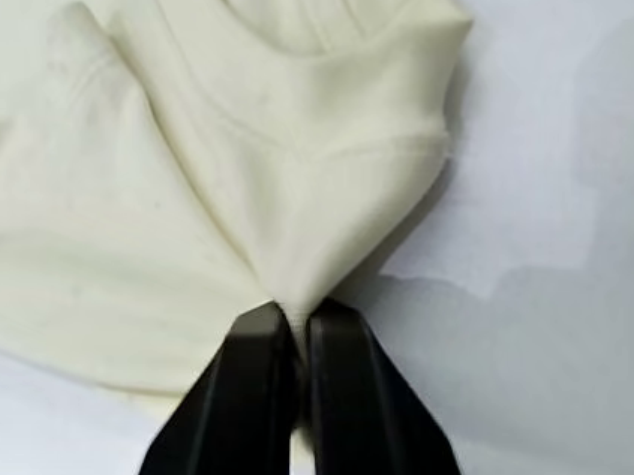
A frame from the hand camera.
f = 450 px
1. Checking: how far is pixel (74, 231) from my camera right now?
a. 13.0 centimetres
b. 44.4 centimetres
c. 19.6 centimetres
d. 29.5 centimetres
a.
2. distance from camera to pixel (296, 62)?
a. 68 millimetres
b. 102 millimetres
b.
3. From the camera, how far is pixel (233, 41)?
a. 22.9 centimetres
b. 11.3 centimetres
b.
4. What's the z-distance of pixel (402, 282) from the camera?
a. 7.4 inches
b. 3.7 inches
b.
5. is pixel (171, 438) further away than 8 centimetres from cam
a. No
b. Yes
a.
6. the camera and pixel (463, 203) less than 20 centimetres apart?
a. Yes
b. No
a.
